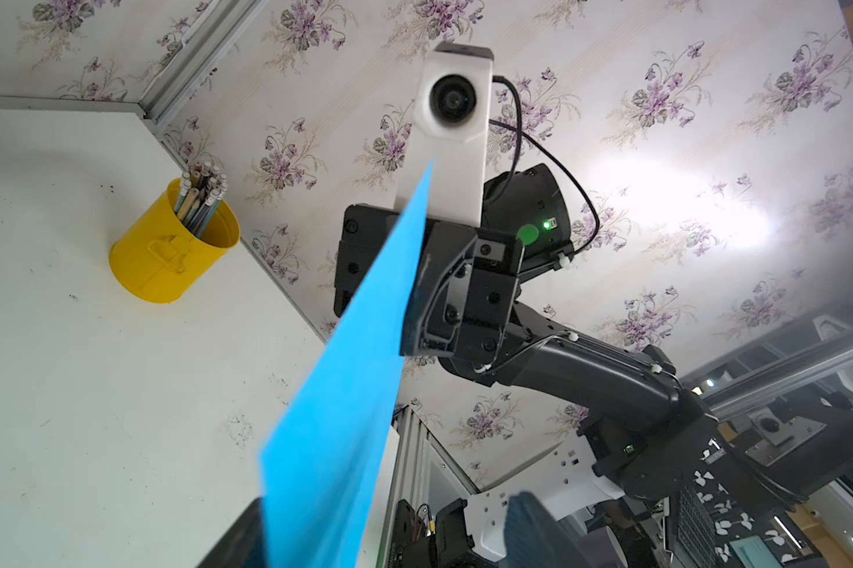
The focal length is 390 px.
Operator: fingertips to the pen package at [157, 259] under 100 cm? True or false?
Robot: true
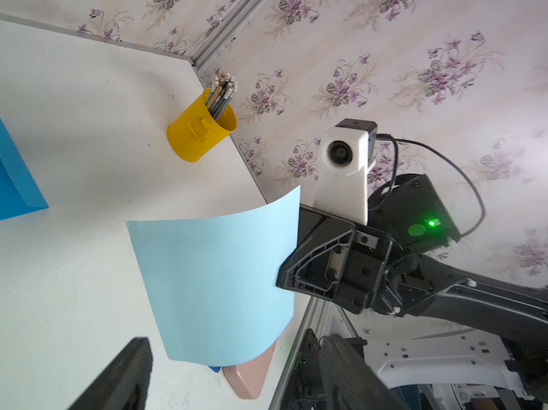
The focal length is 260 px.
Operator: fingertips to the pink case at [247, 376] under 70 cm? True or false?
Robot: true
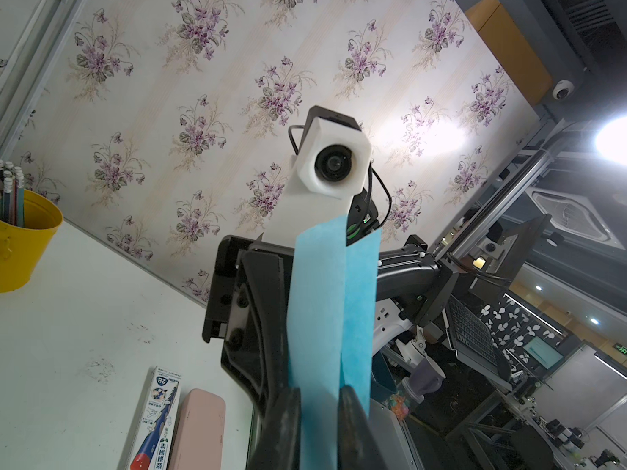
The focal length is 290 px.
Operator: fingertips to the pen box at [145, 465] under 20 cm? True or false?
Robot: false
